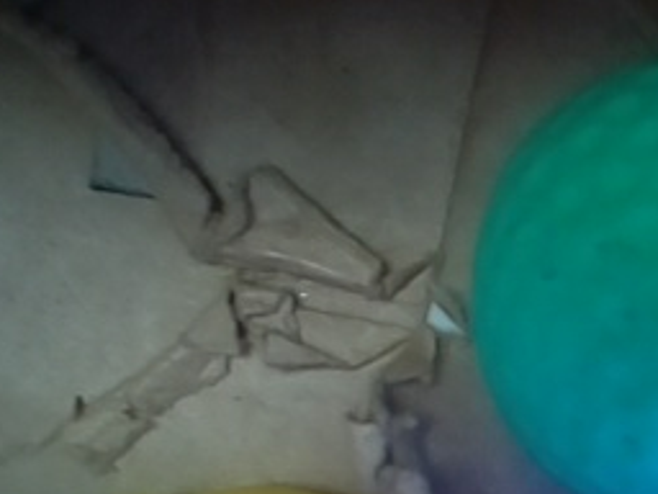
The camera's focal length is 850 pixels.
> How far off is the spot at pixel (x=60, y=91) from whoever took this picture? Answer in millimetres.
about 98 mm
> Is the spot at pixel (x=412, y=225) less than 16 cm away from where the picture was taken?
yes
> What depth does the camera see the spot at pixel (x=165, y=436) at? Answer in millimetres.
about 93 mm
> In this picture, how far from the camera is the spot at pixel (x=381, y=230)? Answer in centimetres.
about 9.3 cm
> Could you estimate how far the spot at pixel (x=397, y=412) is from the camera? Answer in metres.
about 0.090 m
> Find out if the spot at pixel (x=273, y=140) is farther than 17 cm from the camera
no
